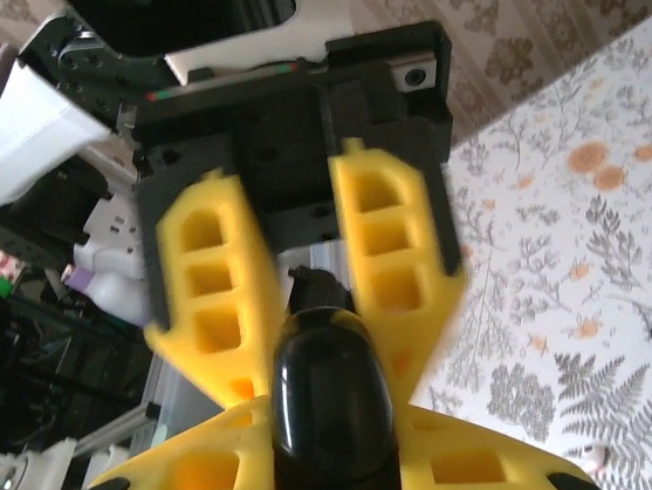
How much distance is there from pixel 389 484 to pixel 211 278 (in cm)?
6.0

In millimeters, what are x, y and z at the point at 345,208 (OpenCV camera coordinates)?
(5, -8, 105)

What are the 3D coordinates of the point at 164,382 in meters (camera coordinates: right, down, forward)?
(-0.310, 0.264, 0.877)

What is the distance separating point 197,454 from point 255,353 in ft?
0.10

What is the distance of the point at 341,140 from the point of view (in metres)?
0.11

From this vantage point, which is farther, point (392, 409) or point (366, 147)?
point (366, 147)

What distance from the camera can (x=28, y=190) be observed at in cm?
37.5

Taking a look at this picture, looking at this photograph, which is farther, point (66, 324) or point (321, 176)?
point (66, 324)

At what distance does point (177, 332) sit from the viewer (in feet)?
0.33

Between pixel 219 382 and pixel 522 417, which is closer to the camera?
pixel 219 382

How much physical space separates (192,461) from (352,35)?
112 millimetres

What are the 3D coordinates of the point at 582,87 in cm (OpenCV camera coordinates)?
(30.5, -18.7, 53.5)

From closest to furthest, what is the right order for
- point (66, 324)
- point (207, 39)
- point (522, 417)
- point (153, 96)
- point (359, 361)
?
point (359, 361) → point (207, 39) → point (153, 96) → point (522, 417) → point (66, 324)

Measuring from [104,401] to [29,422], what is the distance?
386 mm

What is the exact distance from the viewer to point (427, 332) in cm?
9.8

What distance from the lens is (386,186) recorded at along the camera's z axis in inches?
4.32

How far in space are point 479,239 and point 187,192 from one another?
0.47 meters

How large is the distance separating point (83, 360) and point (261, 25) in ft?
10.84

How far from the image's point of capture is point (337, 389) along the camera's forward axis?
0.07 m

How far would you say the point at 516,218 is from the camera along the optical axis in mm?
503

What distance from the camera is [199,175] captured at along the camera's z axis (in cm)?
11.3

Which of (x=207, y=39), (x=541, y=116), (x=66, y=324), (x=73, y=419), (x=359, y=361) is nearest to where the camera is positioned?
(x=359, y=361)

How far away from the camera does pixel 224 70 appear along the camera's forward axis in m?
0.13
